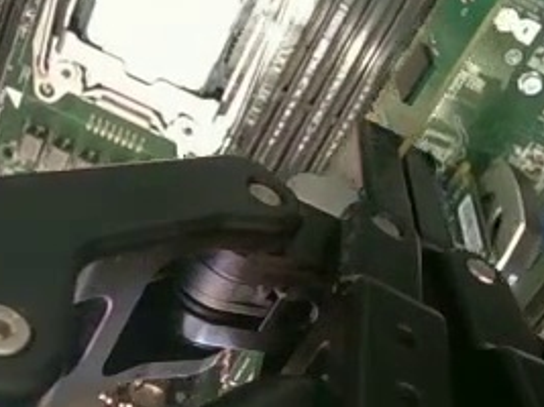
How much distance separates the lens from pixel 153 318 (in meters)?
0.111

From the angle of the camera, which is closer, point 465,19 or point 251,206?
point 251,206

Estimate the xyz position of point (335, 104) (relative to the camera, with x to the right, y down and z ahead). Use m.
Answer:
(0.022, -0.034, 0.282)

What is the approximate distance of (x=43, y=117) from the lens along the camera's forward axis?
30.0cm

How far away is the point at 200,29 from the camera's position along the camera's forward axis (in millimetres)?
269

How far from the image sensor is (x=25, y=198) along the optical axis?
0.094 metres

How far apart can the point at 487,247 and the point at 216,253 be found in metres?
0.144

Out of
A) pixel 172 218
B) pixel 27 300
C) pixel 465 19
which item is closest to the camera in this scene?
pixel 27 300

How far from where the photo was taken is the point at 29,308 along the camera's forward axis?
8.0 cm

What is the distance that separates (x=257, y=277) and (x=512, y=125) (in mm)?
190

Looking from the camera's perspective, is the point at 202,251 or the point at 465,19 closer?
the point at 202,251

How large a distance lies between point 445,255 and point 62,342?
7.6 cm

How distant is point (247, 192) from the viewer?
0.391ft

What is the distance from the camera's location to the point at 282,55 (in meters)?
0.277

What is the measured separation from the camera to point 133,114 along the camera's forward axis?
29.0 cm

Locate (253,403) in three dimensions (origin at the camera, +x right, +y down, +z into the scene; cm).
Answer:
(-0.2, 2.1, 8.5)

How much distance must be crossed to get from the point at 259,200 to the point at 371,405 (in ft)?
0.152

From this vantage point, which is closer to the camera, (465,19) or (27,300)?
(27,300)

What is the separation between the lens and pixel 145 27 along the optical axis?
271 mm

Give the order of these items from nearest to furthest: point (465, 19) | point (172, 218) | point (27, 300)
1. point (27, 300)
2. point (172, 218)
3. point (465, 19)

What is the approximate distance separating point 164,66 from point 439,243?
16.1 cm

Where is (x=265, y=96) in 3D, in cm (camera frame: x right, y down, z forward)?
(-0.2, -3.8, 28.6)

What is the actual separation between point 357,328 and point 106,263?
0.098 ft
